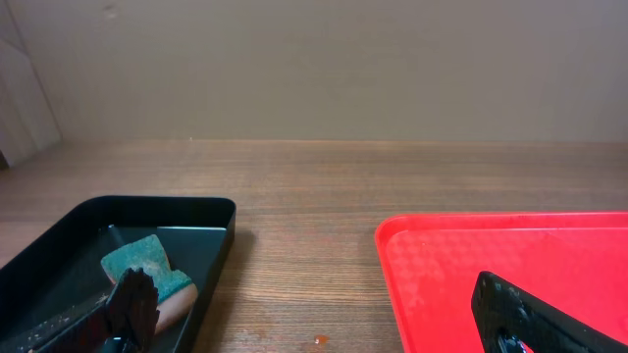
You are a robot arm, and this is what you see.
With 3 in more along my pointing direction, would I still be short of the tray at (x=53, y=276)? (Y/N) Y
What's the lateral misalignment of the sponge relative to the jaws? left 6.5 in
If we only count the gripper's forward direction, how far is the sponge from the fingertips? 6.6 in
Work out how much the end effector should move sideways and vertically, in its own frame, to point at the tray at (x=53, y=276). left 10.4 in, then down 6.2 in
